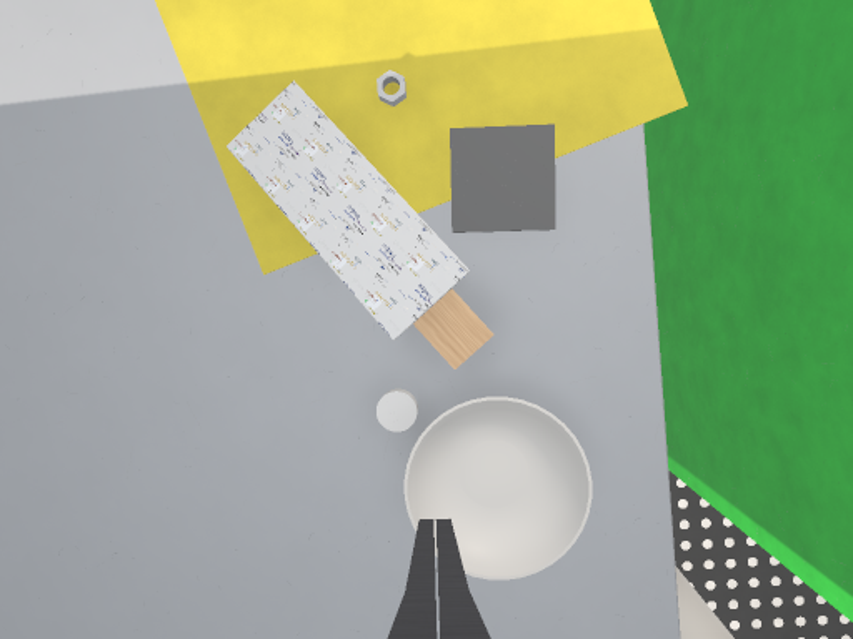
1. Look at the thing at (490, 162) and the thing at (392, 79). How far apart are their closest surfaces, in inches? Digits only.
2.0
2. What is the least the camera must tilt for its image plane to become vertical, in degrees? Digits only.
86
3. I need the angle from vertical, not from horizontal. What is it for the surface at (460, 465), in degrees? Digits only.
88
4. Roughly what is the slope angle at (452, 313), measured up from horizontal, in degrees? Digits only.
0
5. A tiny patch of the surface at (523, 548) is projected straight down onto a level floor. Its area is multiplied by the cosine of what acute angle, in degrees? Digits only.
50
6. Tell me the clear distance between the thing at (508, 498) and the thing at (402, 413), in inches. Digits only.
0.8
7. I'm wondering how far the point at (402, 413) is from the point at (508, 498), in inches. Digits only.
5.3
